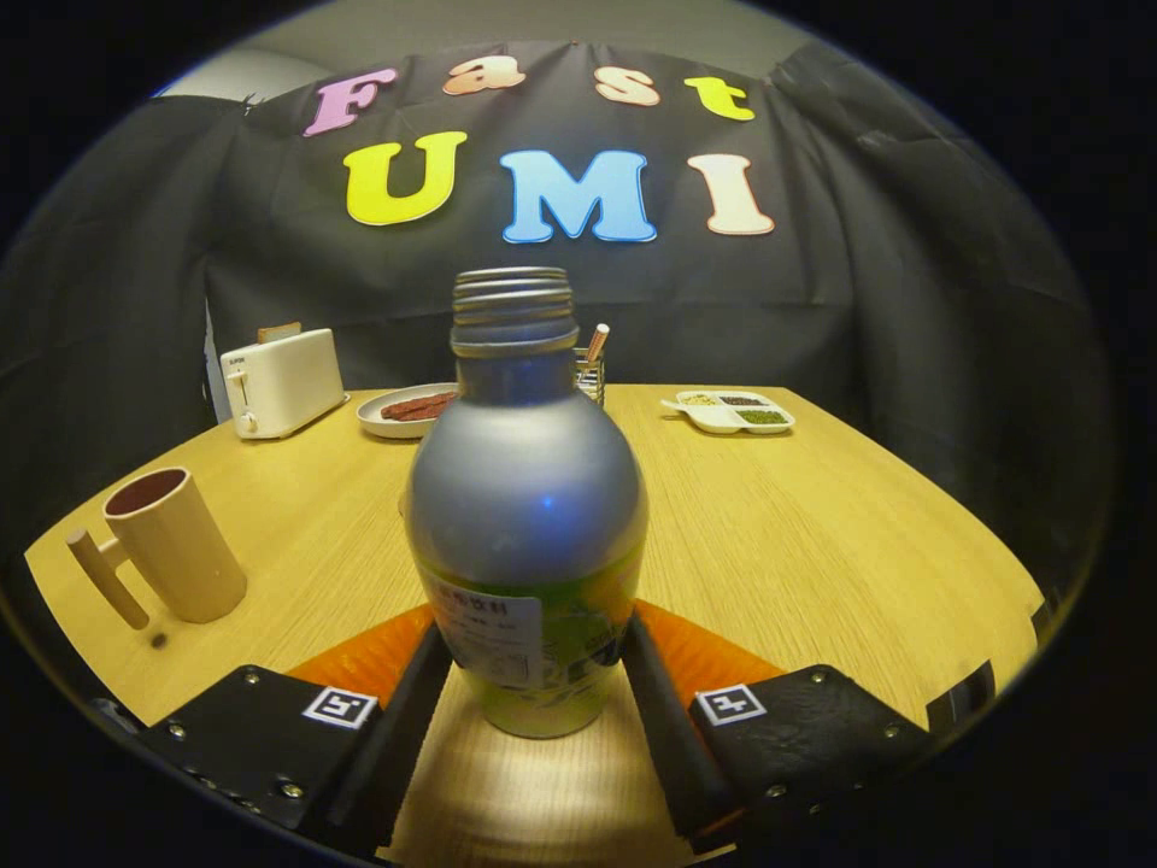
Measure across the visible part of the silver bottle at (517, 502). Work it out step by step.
Real span ≈ 6.0 cm
Edges: (409, 537), (636, 464)
Span in the image = √((636 − 409)² + (537 − 464)²) = 238 px
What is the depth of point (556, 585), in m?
0.085
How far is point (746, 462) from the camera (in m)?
0.392
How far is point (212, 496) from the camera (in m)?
0.377
